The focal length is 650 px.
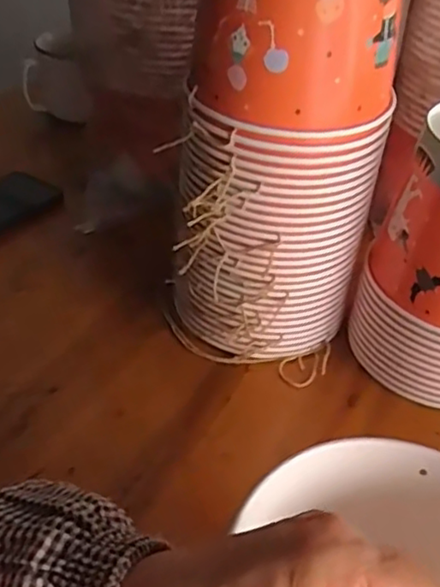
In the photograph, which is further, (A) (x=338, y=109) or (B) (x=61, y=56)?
(B) (x=61, y=56)

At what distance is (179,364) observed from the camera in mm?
568

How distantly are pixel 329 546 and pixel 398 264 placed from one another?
359 mm

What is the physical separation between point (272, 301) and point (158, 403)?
0.13 m

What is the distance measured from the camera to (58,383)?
1.775 feet

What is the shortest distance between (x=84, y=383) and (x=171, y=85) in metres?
0.34

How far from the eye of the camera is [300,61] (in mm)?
427

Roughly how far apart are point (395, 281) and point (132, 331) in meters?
0.24

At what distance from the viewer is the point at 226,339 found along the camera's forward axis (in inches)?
22.38

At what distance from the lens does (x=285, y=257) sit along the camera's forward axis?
20.19 inches

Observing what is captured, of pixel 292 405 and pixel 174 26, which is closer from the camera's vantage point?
pixel 292 405

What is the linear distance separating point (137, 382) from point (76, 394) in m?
0.05

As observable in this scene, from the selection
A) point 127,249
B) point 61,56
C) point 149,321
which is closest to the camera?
point 149,321

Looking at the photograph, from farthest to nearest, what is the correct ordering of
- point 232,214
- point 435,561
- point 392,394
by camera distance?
point 392,394, point 232,214, point 435,561

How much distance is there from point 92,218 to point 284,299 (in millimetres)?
288

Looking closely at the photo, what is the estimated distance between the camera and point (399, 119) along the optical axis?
682 mm

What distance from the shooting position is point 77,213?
0.73 meters

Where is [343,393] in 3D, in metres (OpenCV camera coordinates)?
(0.107, 0.087, 0.558)

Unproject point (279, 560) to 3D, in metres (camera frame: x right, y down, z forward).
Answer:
(0.019, 0.086, 0.204)

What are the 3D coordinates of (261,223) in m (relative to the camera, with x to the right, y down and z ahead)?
(0.032, -0.052, 0.496)

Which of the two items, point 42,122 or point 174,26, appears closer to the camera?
point 174,26

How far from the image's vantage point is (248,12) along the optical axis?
417 millimetres

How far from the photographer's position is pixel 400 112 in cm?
68.0
